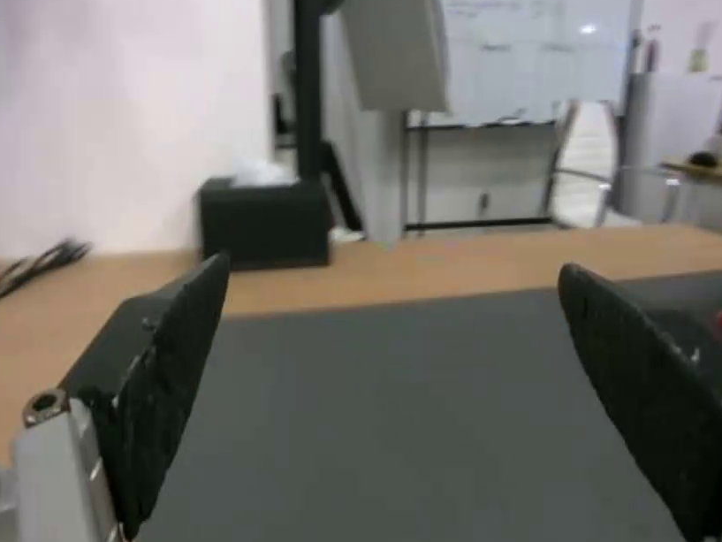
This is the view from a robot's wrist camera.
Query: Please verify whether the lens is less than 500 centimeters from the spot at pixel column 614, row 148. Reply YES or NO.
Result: YES
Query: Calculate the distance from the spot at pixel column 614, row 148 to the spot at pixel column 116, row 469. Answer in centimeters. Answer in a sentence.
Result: The spot at pixel column 116, row 469 lies at a distance from the spot at pixel column 614, row 148 of about 311.4 centimeters.
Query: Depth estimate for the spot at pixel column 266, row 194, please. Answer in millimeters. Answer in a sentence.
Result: The distance between the lens and the spot at pixel column 266, row 194 is 637 millimeters.
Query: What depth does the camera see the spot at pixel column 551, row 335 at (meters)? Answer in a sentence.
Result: The estimated depth of the spot at pixel column 551, row 335 from the camera is 0.473 meters.
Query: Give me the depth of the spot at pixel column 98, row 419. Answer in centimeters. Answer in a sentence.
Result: From the lens, the spot at pixel column 98, row 419 is about 7.4 centimeters away.
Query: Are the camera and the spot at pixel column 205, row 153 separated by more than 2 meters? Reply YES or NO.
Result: NO
